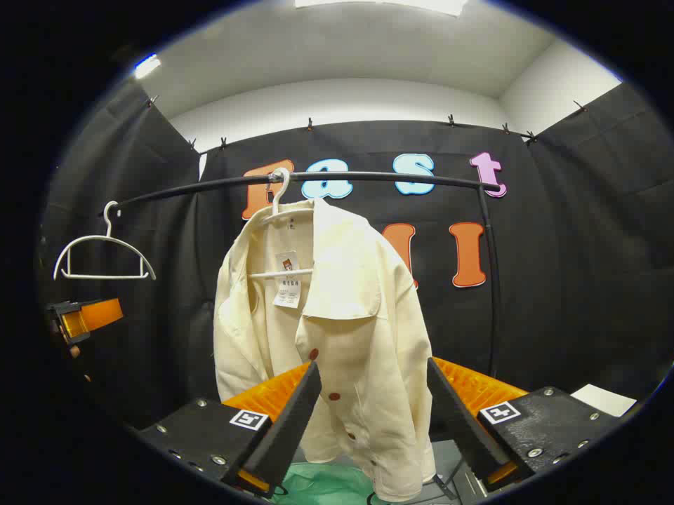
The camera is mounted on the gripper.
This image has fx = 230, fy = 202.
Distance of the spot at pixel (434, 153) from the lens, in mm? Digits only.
1078
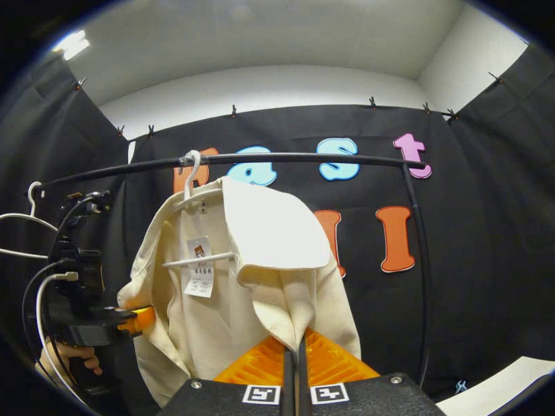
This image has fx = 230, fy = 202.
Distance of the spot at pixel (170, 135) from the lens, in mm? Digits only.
1224
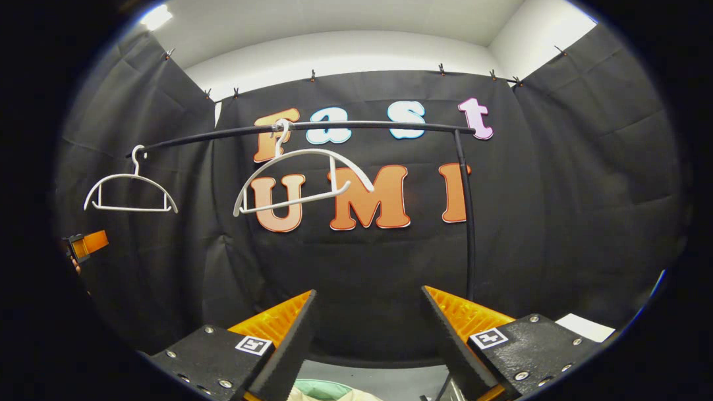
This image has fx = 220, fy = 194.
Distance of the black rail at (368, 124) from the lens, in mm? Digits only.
460
